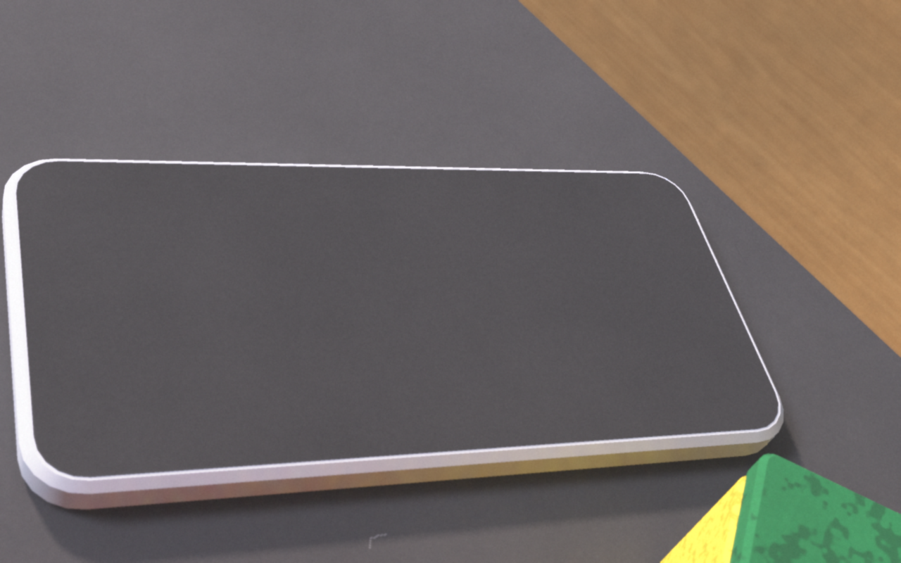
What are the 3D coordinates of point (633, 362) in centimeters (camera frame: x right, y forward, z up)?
(3.5, 24.1, -1.5)

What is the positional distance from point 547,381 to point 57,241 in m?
0.090

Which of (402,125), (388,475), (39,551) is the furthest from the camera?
(402,125)

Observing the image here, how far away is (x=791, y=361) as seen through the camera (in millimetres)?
266

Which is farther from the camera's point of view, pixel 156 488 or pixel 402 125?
pixel 402 125

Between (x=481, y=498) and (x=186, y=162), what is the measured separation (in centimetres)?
8.3

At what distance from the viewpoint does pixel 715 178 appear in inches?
59.84

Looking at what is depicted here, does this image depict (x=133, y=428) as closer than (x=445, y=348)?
Yes

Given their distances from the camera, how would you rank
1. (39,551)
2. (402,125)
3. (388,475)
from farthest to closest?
(402,125) > (388,475) > (39,551)

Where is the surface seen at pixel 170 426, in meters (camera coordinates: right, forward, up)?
(-0.045, 0.202, -0.023)

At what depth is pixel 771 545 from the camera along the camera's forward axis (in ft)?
0.606

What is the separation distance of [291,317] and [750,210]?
1340 mm

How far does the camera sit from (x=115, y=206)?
0.226 metres

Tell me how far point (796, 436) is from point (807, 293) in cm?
4.1

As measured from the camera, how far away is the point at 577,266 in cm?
25.2

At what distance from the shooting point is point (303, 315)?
0.735 feet

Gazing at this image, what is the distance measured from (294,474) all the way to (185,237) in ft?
0.164

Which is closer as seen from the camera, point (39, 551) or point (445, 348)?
point (39, 551)

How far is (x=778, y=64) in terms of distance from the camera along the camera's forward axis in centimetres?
171.0

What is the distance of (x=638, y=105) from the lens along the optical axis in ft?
5.120

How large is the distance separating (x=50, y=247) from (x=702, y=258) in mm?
131

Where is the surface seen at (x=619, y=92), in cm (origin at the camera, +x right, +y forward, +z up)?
(20.9, 156.6, 23.4)

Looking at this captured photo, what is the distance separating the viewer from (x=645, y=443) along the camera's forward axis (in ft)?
0.757
